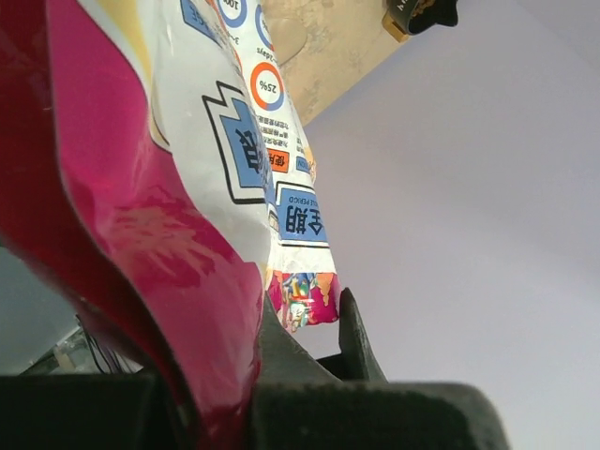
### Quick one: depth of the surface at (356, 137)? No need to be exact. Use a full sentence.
Looking through the camera, the surface at (356, 137) is about 31 inches away.

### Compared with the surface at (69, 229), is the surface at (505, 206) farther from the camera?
Yes

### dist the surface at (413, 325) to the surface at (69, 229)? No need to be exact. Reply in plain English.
Straight-line distance, the surface at (413, 325) to the surface at (69, 229): 29 inches.

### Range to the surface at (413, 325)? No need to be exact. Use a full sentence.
The surface at (413, 325) appears at a camera distance of 29 inches.

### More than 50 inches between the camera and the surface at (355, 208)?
No

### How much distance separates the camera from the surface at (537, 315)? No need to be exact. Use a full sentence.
The z-distance from the camera to the surface at (537, 315) is 28 inches.

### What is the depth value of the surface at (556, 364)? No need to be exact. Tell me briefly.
The scene depth at the surface at (556, 364) is 27 inches.

